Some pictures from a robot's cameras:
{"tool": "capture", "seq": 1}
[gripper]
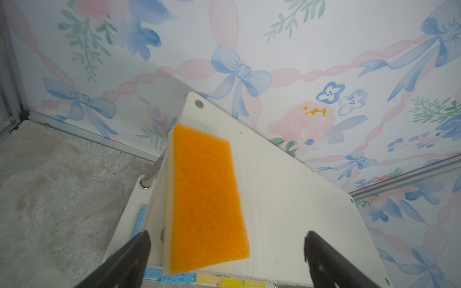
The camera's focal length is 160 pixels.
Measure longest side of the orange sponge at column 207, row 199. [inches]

4.5 inches or so.

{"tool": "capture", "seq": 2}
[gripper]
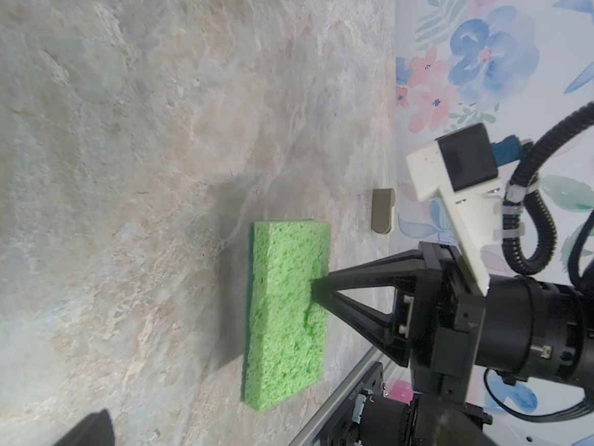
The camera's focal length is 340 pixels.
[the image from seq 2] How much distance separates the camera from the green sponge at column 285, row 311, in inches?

It's roughly 9.1 inches from the lens.

